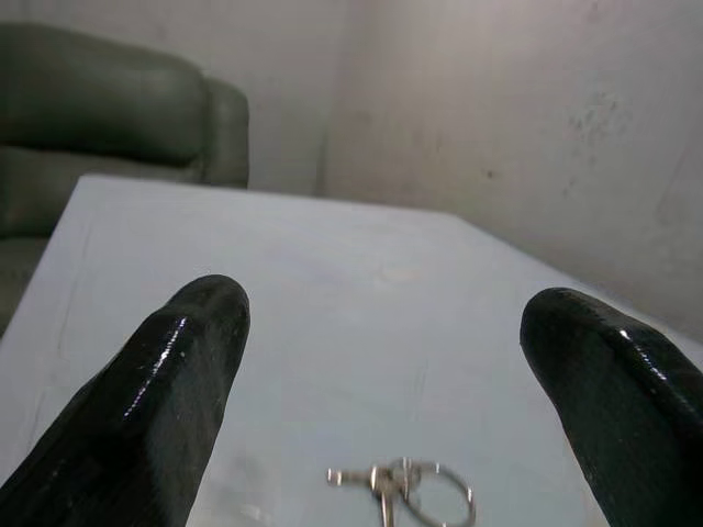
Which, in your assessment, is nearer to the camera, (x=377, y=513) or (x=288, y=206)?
(x=377, y=513)

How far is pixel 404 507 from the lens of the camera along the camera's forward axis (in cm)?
23.6

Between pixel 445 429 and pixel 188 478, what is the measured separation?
0.26 metres

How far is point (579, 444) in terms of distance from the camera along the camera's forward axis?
81mm

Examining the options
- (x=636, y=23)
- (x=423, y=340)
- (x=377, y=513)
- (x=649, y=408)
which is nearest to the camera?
(x=649, y=408)

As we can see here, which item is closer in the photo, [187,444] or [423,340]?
[187,444]

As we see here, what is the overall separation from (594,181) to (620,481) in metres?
0.92

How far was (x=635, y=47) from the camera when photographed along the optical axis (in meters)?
0.82

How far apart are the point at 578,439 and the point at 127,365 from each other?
7.9 centimetres

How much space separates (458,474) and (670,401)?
0.768ft

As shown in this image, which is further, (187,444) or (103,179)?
(103,179)

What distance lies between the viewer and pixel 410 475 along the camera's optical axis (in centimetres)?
25.8

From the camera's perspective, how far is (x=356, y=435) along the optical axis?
282 mm

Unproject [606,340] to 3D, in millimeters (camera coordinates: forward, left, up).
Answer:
(76, -43, -14)

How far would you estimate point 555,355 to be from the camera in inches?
3.53

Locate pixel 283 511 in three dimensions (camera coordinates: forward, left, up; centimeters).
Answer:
(21.9, 3.6, -12.4)

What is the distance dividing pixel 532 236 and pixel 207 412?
3.190ft

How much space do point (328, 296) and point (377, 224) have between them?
374mm

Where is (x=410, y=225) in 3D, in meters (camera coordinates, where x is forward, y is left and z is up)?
(0.873, -0.107, 0.072)

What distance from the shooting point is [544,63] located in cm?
94.1

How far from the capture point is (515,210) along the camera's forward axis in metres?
0.99

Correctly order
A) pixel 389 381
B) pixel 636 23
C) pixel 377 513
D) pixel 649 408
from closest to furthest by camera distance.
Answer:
pixel 649 408, pixel 377 513, pixel 389 381, pixel 636 23

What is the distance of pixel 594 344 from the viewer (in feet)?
0.26
